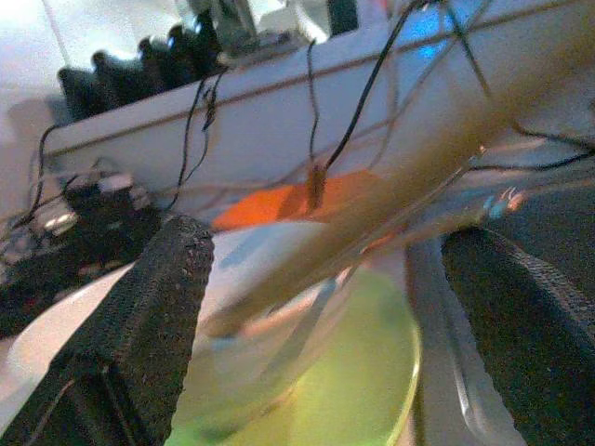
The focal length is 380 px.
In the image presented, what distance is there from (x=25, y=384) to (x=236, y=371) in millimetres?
78

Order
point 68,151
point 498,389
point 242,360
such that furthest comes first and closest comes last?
point 68,151 > point 242,360 > point 498,389

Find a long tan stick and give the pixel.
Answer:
[418,177]

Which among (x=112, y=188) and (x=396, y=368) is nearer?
(x=396, y=368)

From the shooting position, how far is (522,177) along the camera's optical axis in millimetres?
450

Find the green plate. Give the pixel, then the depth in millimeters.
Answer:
[362, 380], 169 millimeters

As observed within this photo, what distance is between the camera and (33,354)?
0.15m

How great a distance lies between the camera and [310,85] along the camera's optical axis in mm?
498

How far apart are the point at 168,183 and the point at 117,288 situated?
0.57 metres

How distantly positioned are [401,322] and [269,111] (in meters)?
0.40

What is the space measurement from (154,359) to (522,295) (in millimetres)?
69

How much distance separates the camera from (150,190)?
619 millimetres

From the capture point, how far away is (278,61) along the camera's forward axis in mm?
498

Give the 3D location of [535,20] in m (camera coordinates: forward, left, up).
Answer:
(0.421, -0.266, 0.232)

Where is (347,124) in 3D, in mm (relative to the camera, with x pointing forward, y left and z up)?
(499, -62, 133)

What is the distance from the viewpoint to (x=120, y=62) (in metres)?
0.63

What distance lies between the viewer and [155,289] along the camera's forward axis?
69 mm

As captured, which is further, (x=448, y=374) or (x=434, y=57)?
(x=434, y=57)

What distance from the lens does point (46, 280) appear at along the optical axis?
375 mm
